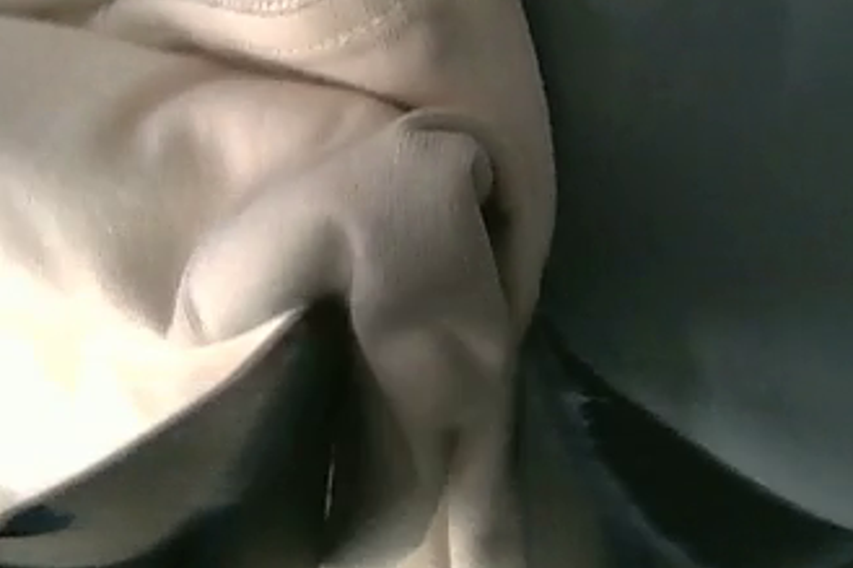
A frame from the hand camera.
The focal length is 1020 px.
Input: Check the distance from my fingertips to the t-shirt at (x=9, y=201). Give it in centimetres. A rough figure will do.
Output: 7 centimeters
